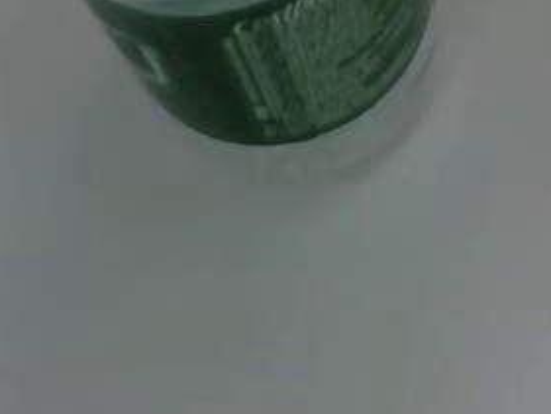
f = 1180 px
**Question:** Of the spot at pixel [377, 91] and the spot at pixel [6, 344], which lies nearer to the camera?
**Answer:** The spot at pixel [377, 91]

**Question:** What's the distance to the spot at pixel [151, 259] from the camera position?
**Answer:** 24.8 cm

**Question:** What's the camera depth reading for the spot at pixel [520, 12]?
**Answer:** 25.0 cm

